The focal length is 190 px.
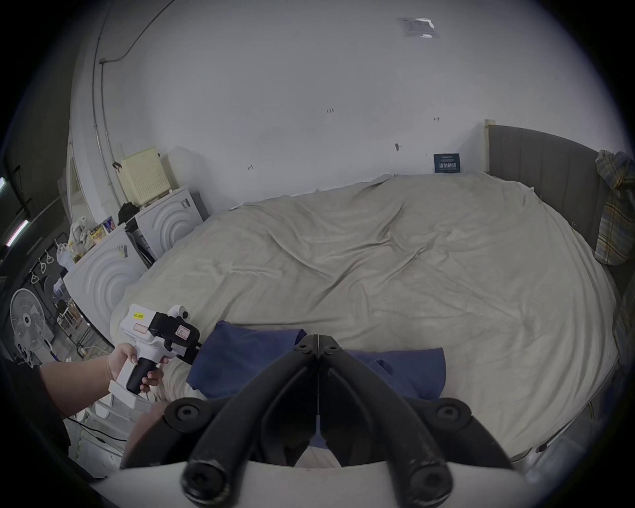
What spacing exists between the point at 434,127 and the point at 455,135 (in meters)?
0.15

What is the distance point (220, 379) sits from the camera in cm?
22.3

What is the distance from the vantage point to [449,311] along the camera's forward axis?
0.27 m

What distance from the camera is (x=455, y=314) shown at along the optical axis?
256 mm

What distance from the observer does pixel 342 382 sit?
6.6 cm

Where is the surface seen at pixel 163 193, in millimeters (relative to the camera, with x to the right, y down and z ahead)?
(-1358, -534, 1235)

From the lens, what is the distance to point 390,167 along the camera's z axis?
3.292 ft

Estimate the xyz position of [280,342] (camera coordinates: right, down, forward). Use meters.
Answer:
(-0.055, 0.132, 0.260)

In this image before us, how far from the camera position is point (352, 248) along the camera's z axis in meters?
0.47

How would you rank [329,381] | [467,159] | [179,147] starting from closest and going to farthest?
[329,381]
[467,159]
[179,147]

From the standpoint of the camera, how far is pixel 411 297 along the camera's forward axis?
1.029 ft

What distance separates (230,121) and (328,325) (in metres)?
1.42

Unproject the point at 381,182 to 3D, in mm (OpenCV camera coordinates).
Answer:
(327, -367, 885)

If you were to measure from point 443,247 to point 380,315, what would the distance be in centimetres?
23.4

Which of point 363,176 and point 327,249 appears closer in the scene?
point 327,249

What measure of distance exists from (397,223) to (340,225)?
179 millimetres

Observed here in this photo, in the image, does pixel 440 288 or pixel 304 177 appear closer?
pixel 440 288

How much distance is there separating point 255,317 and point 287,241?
0.934 ft

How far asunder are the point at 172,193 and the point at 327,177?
3.902 ft

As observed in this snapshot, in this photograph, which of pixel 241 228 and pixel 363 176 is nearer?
pixel 241 228

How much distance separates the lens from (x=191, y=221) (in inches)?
51.72

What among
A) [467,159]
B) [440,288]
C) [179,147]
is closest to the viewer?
[440,288]

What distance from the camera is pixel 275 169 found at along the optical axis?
1177 mm
